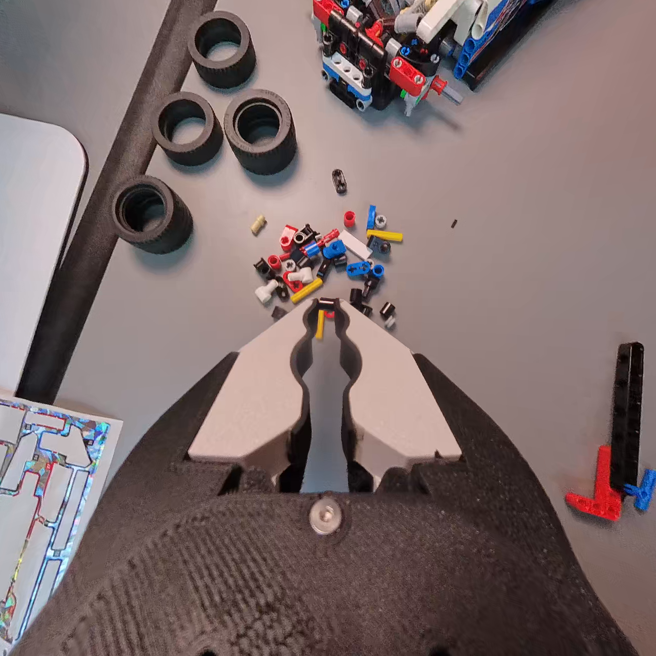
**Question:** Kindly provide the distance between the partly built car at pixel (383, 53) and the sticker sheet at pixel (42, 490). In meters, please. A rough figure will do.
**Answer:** My estimate is 0.33 m.

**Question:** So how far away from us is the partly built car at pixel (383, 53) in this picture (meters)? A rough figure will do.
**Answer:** 0.16 m.

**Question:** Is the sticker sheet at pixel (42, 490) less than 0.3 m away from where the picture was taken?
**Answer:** Yes.

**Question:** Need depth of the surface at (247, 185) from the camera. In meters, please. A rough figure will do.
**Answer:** Approximately 0.19 m.

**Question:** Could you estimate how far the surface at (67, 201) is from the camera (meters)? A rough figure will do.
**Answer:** I'd estimate 0.19 m.

